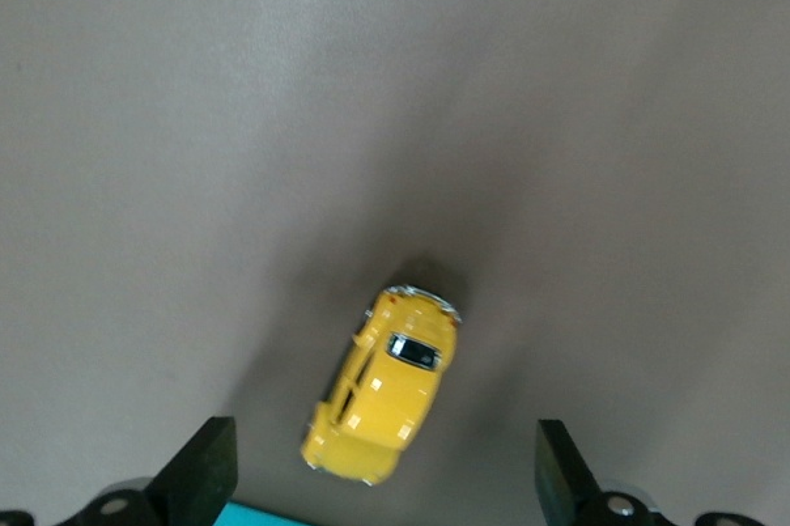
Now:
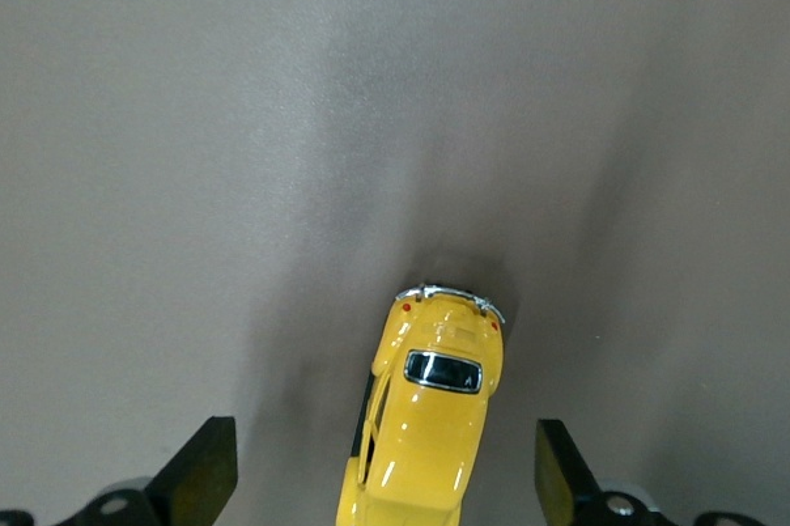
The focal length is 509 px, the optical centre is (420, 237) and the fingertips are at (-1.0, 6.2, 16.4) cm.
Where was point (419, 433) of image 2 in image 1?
[388, 394]
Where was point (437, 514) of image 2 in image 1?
[387, 452]
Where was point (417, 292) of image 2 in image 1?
[401, 289]
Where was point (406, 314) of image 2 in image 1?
[391, 305]
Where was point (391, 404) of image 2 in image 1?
[371, 370]
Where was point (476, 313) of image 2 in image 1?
[441, 312]
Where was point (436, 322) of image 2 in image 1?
[411, 314]
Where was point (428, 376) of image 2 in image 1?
[400, 353]
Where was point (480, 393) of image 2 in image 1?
[436, 370]
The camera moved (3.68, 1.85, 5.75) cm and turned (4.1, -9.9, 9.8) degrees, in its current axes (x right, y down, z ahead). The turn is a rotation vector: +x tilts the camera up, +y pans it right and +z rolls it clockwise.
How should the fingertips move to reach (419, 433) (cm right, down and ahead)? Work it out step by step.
Match in image 1: (388, 394)
Lens distortion: small
Without the rotation = (388, 394) rotated by (-4.1, 9.9, -9.8) degrees = (508, 432)
Parallax in x = 508 − 419 = 89 px
Pixels from centre = 508 − 420 = 88 px
Depth = (focal length × move right − pixels from centre × move ahead) ÷ parallax = (509 × 3.68 − 88 × 5.75) ÷ 89 = (1873.12 − 506) ÷ 89 = 1367.12 ÷ 89 = 15.4 cm
Right of the camera = (x − centre x) × depth ÷ focal length = (419 − 420) × 15.4 ÷ 509 = 0.0 cm
Down from the camera = (y − centre y) × depth ÷ focal length = (433 − 237) × 15.4 ÷ 509 = 5.9 cm
From the fingertips = (right, down, depth) − fingertips = (0.0, 5.9, 15.4) − (-1.0, 6.2, 16.4) = (1.0, -0.3, -1.0) cm
If I closed now, would that point be between the fingertips? yes
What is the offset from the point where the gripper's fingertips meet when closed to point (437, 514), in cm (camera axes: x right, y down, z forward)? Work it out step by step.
Match in image 1: (387, 452)
Lens distortion: small
Without the rotation = (387, 452) rotated by (-4.1, 9.9, -9.8) degrees = (517, 494)
Parallax in x = 517 − 437 = 80 px
Pixels from centre = 517 − 420 = 97 px
Depth = (focal length × move right − pixels from centre × move ahead) ÷ parallax = (509 × 3.68 − 97 × 5.75) ÷ 80 = (1873.12 − 557.75) ÷ 80 = 1315.37 ÷ 80 = 16.4 cm
Right of the camera = (x − centre x) × depth ÷ focal length = (437 − 420) × 16.4 ÷ 509 = 0.5 cm
Down from the camera = (y − centre y) × depth ÷ focal length = (514 − 237) × 16.4 ÷ 509 = 8.9 cm
From the fingertips = (right, down, depth) − fingertips = (0.5, 8.9, 16.4) − (-1.0, 6.2, 16.4) = (1.5, 2.7, 0.0) cm
If I closed now, would that point be between the fingertips? no
